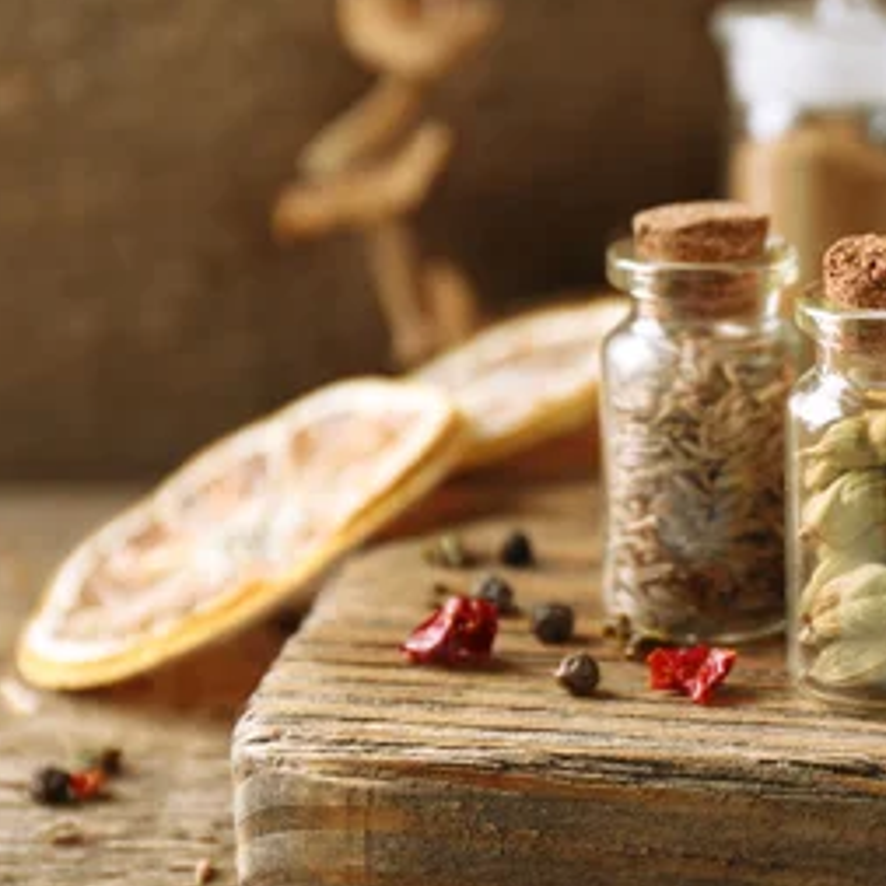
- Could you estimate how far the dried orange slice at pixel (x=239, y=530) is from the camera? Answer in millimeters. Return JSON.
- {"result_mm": 512}
